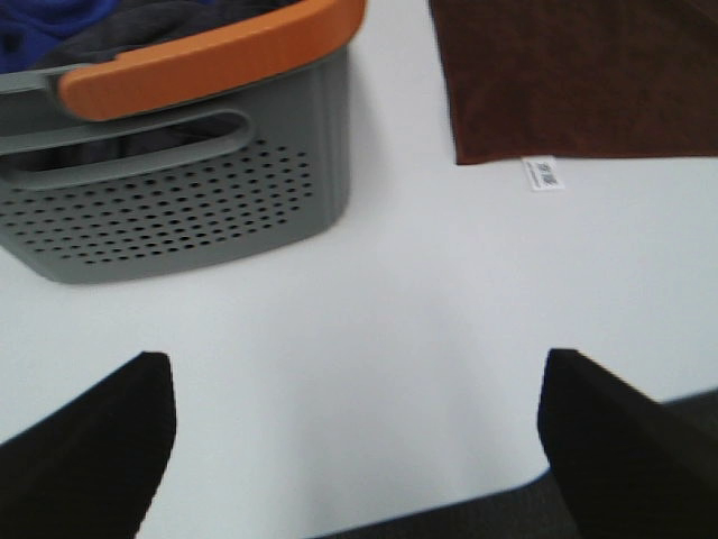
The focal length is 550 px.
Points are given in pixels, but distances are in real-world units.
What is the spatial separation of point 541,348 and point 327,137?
194mm

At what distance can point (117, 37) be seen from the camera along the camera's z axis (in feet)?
1.235

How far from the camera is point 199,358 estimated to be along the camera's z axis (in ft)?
1.181

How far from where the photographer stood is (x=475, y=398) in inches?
13.63

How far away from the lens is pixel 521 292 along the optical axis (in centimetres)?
38.2

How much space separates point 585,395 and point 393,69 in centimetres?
43.1

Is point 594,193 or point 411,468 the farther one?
point 594,193

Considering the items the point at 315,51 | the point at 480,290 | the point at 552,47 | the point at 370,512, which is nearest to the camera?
the point at 315,51

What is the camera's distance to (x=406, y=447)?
13.04 inches

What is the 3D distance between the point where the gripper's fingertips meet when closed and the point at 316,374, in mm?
240

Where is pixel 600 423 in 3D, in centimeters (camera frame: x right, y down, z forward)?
(4.2, 3.1, 9.6)

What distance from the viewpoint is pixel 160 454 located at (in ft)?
0.367

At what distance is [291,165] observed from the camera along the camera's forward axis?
12.60 inches

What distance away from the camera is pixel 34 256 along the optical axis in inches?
13.40

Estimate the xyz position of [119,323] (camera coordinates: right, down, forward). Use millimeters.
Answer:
(-159, 53, 373)

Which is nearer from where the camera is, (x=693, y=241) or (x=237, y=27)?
(x=237, y=27)

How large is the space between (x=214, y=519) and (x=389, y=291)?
0.570 feet

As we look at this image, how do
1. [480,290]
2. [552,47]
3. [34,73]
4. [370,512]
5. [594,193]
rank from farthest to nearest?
[552,47] → [594,193] → [480,290] → [370,512] → [34,73]

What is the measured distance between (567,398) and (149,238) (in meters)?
0.287

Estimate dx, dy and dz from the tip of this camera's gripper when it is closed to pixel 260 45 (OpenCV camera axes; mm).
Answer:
(-40, -115, 112)

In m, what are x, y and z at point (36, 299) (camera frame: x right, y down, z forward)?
(-0.219, 0.037, 0.383)

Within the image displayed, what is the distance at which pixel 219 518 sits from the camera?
313 millimetres

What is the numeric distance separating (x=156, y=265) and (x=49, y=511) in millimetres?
313

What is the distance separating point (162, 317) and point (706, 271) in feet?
1.235

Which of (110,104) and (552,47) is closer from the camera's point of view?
(110,104)

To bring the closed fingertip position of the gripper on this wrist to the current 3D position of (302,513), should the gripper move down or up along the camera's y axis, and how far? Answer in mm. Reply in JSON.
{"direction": "down", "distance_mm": 119}

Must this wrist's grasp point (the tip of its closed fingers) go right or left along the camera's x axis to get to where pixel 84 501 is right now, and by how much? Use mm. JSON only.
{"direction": "left", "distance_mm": 40}
